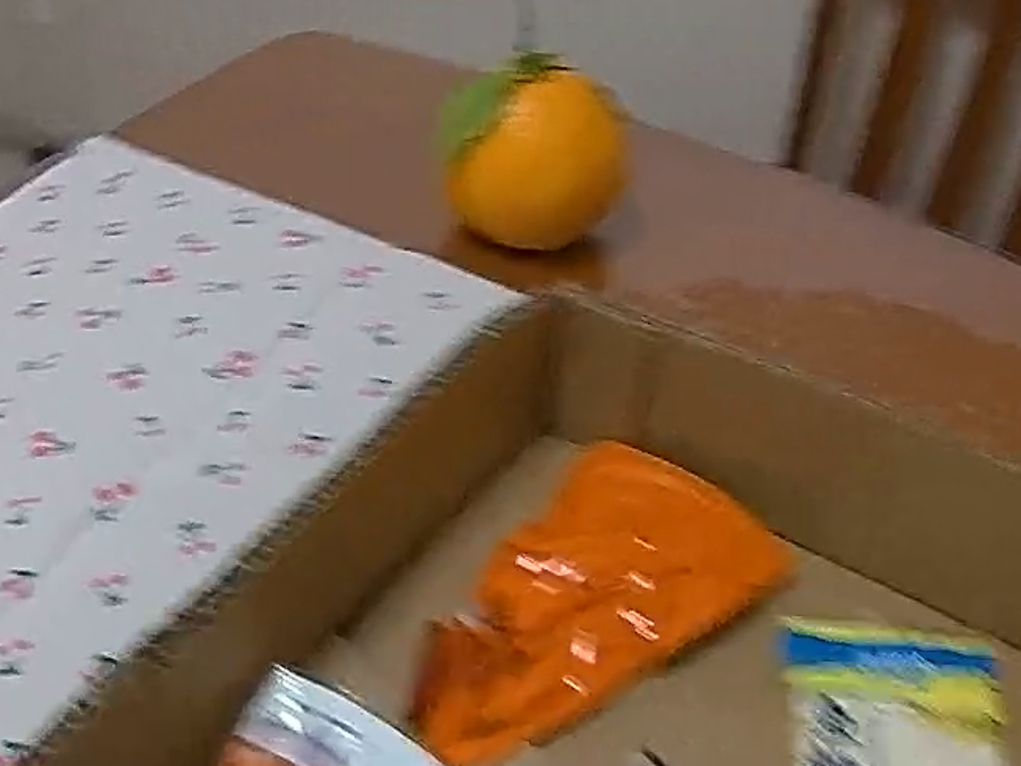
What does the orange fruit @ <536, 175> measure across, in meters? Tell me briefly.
The orange fruit @ <536, 175> is approximately 0.085 meters in width.

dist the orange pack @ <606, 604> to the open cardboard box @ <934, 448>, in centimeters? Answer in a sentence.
Measured point to point, the orange pack @ <606, 604> and the open cardboard box @ <934, 448> are 10.9 centimeters apart.

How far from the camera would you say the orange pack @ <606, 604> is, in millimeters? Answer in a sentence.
From the lens, the orange pack @ <606, 604> is about 328 millimeters away.

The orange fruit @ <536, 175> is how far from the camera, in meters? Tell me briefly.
The depth of the orange fruit @ <536, 175> is 0.461 meters.

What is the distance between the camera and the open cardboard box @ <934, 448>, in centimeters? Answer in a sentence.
The distance between the lens and the open cardboard box @ <934, 448> is 32.9 centimeters.

